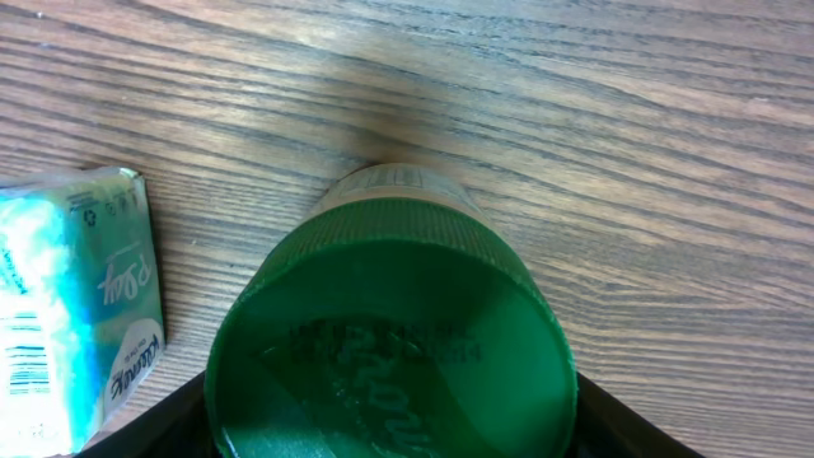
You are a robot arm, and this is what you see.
- Picture this frame reflected across its horizontal center line. On which side of the green cap @ column 391, row 355, left or right, does the teal packet @ column 80, row 300 land?
[a] left
[b] right
- [a]
- If this photo were mirrored horizontally, which would appear on the right, the green cap @ column 391, row 355 or the teal packet @ column 80, row 300?
[a] the green cap
[b] the teal packet
- [b]
